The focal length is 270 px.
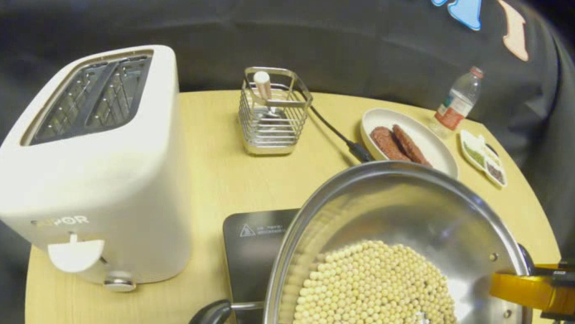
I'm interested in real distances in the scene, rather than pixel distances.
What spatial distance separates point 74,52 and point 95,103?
0.264m

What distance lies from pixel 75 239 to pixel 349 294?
20.4 centimetres

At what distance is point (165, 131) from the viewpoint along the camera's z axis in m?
0.145

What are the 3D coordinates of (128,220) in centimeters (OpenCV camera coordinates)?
(-8.5, 3.3, 12.4)

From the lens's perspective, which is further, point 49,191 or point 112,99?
point 112,99

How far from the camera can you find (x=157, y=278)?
0.673 ft

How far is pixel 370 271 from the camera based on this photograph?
214 mm

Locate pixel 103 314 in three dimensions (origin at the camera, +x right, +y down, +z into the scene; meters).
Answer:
(-0.175, 0.164, 0.178)

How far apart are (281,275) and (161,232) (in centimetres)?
8.6

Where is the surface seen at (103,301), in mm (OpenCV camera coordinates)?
(-179, 151, 188)

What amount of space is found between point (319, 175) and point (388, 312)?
0.755 feet

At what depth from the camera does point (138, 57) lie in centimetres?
23.4

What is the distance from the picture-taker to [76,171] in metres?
0.105

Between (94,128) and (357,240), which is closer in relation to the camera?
(94,128)

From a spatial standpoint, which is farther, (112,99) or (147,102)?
(112,99)

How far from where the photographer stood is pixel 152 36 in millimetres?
340

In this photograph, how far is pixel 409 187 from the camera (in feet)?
0.748

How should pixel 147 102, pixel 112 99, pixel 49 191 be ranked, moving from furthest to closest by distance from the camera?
pixel 112 99 > pixel 147 102 > pixel 49 191

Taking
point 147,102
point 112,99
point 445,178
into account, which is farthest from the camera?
point 445,178

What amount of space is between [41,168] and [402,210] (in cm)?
28.1

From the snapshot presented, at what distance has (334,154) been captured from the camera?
0.419 m

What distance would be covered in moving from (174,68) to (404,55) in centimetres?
49.7

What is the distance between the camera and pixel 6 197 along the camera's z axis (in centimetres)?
8.0
